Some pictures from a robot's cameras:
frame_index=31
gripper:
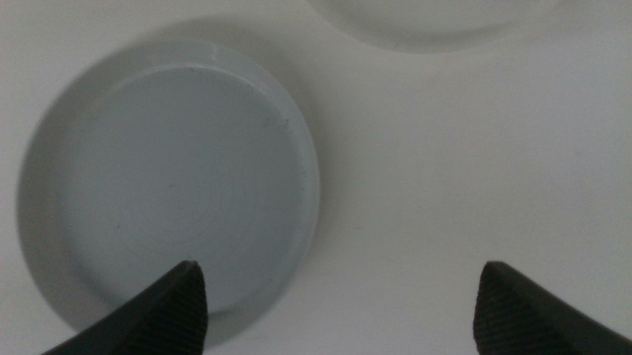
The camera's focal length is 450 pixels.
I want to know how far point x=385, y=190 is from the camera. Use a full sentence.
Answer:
From where the picture was taken, point x=385, y=190 is about 0.256 m away.
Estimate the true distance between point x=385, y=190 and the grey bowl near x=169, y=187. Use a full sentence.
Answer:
A string stretched from point x=385, y=190 to the grey bowl near x=169, y=187 would measure 0.131 m.
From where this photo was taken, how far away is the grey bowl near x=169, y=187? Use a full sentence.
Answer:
The z-distance from the camera to the grey bowl near x=169, y=187 is 0.274 m.
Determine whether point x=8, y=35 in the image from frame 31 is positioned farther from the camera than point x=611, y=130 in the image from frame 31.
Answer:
Yes.
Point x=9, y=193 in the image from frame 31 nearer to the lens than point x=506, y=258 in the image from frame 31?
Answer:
No.
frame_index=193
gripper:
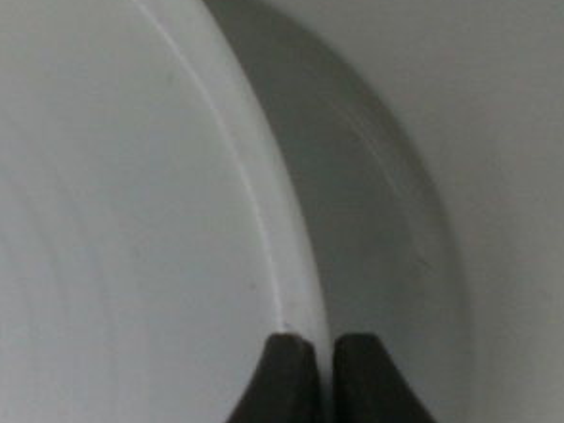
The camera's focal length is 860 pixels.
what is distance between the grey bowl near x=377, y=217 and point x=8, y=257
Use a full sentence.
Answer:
Taking depth into account, the grey bowl near x=377, y=217 and point x=8, y=257 are 0.089 m apart.
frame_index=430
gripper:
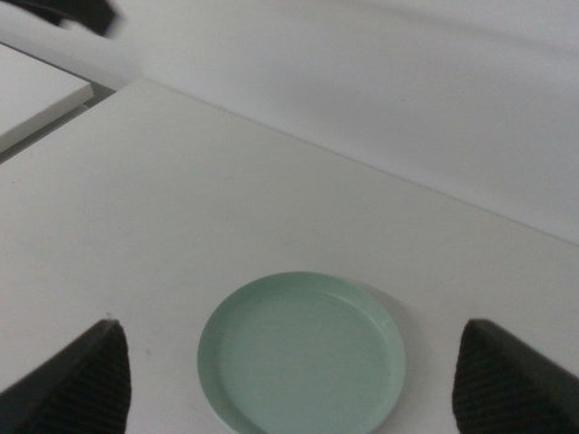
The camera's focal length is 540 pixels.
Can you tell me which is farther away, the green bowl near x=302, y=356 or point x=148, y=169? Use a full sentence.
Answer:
Of the green bowl near x=302, y=356 and point x=148, y=169, the more remote from the camera is point x=148, y=169.
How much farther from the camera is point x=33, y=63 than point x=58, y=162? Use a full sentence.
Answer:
The distance from the camera to point x=33, y=63 exceeds that to point x=58, y=162 by 0.176 m.
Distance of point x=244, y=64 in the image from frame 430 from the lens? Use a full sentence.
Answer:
The estimated depth of point x=244, y=64 in the image from frame 430 from the camera is 0.742 m.
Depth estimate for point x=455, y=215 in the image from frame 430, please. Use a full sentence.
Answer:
Looking through the camera, point x=455, y=215 in the image from frame 430 is about 0.645 m away.
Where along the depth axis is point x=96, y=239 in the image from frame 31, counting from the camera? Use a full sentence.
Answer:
Along the camera's viewing axis, point x=96, y=239 in the image from frame 31 is 0.274 m out.
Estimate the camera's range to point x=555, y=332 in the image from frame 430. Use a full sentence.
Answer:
Point x=555, y=332 in the image from frame 430 appears at a camera distance of 0.539 m.
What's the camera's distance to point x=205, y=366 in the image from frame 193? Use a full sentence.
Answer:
The camera is separated from point x=205, y=366 in the image from frame 193 by 0.134 m.
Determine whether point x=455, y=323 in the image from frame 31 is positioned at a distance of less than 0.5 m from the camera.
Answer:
Yes.
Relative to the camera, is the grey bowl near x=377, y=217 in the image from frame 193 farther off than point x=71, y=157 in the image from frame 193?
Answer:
Yes.
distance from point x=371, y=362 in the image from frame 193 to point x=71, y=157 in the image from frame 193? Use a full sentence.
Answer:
Point x=371, y=362 in the image from frame 193 and point x=71, y=157 in the image from frame 193 are 0.058 m apart.
